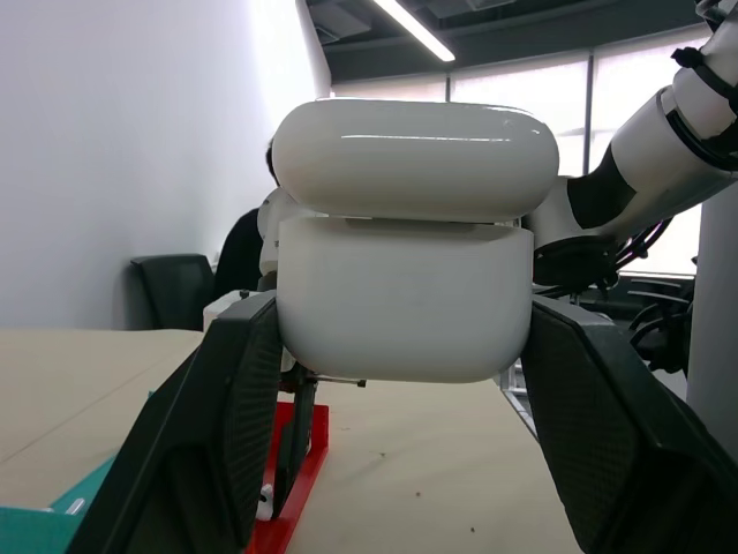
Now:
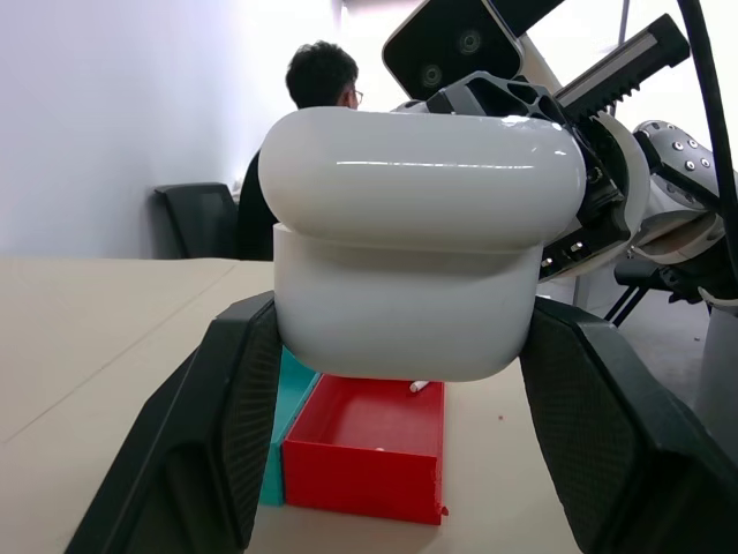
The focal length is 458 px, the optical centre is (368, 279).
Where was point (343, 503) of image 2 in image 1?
out of view
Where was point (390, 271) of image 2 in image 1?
moved
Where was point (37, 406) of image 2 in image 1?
out of view
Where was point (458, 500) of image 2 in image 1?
out of view
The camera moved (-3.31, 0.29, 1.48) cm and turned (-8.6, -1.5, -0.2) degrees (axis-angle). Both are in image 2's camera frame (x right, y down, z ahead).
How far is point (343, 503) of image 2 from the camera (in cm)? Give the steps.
In image 1: out of view, so can't triangulate
Depth by eye ≈ 24.2 cm
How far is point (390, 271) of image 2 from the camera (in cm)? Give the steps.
In image 1: it moved, so can't triangulate
Depth by eye ≈ 8.1 cm
